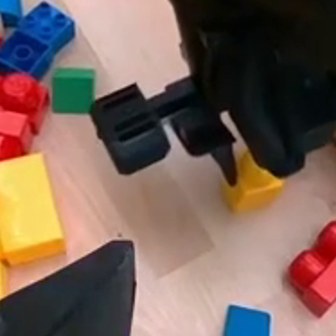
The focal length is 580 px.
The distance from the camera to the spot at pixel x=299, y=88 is 28.1 cm.
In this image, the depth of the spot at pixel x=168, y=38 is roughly 49.1 cm.
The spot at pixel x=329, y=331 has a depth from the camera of 39.9 cm.
